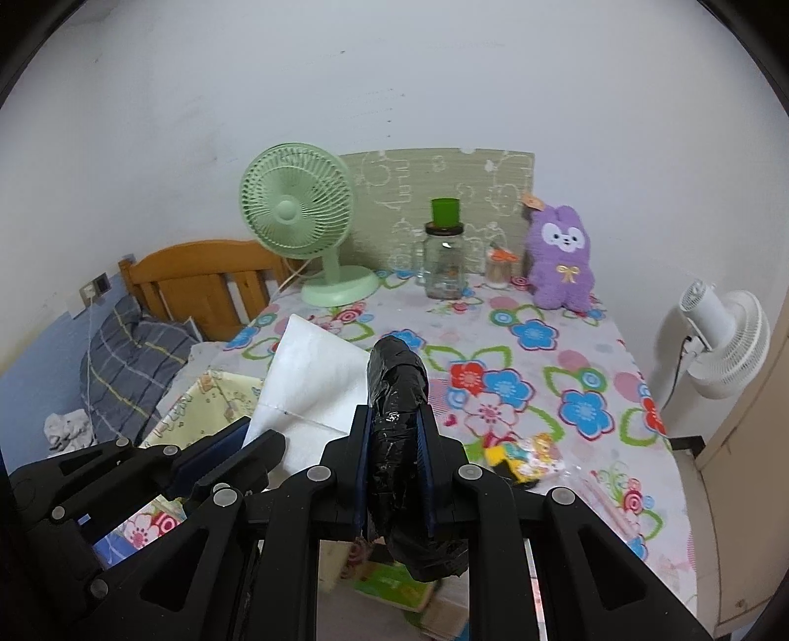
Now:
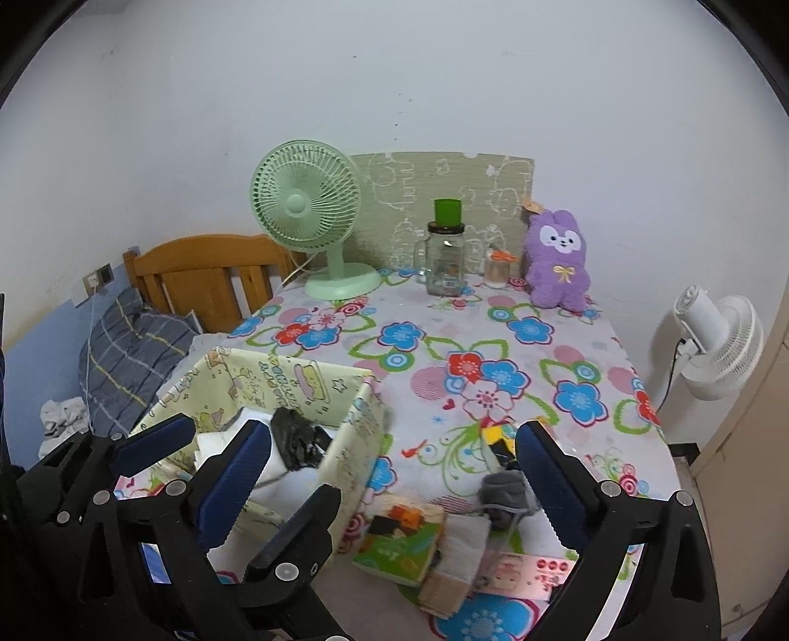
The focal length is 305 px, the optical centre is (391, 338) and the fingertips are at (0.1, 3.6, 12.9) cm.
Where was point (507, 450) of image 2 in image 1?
[511, 472]
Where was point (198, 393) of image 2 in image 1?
[194, 419]
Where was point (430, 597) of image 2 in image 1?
[432, 622]
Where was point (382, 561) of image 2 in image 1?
[384, 589]
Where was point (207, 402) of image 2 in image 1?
[204, 426]
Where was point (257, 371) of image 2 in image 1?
[250, 395]
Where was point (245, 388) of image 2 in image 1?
[241, 411]
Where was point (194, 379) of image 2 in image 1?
[187, 406]
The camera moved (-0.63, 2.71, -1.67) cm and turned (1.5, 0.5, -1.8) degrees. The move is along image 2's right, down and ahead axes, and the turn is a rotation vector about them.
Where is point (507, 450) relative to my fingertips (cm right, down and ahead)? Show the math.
Match in image 1: (511, 472)
Lens distortion: too large to triangulate
Depth ≈ 26.4 cm
Right of the camera ≈ 11.2 cm
Down from the camera ≈ 10.9 cm
From the fingertips = (right, down, depth) − fingertips = (11.2, 10.9, 26.4) − (0.1, 3.6, 12.9) = (11.1, 7.3, 13.5) cm
Would the fingertips close on that exact spot? no
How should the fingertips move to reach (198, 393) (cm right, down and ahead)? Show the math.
Match in image 1: (194, 419)
Lens distortion: too large to triangulate
Depth ≈ 27.8 cm
Right of the camera ≈ -20.9 cm
Down from the camera ≈ 6.0 cm
From the fingertips = (right, down, depth) − fingertips = (-20.9, 6.0, 27.8) − (0.1, 3.6, 12.9) = (-21.0, 2.4, 14.9) cm
Would the fingertips close on that exact spot? no
